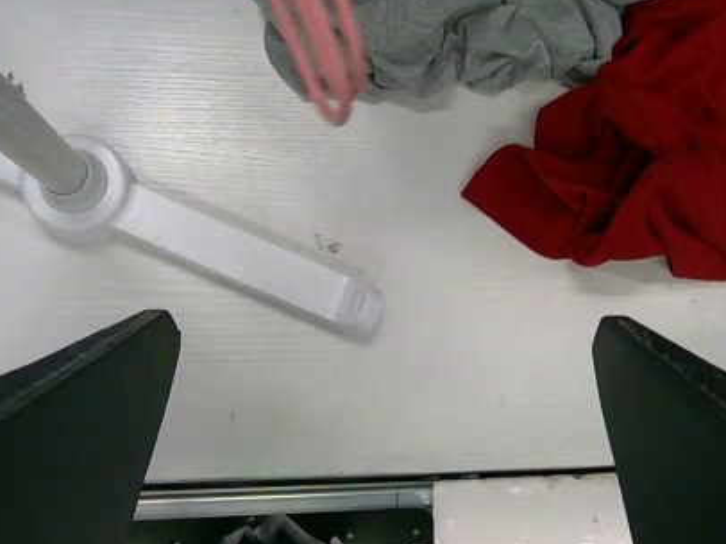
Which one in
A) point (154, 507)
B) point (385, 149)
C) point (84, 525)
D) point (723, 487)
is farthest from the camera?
point (385, 149)

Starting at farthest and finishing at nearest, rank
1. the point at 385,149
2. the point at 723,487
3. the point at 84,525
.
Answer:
the point at 385,149, the point at 84,525, the point at 723,487

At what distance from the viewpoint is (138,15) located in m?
0.440

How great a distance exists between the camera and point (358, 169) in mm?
445

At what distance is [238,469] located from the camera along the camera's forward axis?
42.2cm

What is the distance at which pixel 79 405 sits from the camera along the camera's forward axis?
0.113 metres

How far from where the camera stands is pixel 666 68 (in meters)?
0.446

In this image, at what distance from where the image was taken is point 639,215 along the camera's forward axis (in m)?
0.388

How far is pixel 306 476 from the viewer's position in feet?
1.399

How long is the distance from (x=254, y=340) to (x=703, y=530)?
356 mm

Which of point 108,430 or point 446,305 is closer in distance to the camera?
point 108,430

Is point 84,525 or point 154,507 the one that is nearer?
point 84,525

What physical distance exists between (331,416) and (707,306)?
0.864 feet

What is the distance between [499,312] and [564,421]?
0.268 ft

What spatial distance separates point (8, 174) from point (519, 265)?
12.21 inches

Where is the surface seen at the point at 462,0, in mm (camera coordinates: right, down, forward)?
(58, -159, 402)

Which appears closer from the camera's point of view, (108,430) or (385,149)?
(108,430)

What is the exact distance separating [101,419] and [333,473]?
32.4 centimetres

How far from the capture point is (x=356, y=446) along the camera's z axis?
43.1cm

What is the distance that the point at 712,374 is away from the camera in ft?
0.333

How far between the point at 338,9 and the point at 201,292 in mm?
188

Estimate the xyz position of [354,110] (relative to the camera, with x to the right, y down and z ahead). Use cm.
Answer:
(-0.5, -10.4, 44.8)

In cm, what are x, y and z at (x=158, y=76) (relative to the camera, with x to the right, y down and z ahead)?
(-12.7, -12.2, 43.8)
